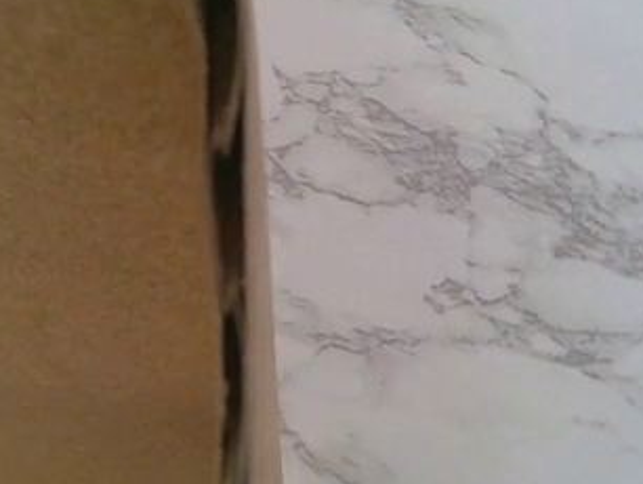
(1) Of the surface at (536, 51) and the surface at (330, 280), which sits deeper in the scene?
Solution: surface at (536, 51)
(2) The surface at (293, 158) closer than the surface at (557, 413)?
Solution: no
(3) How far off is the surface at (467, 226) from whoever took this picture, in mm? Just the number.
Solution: 261
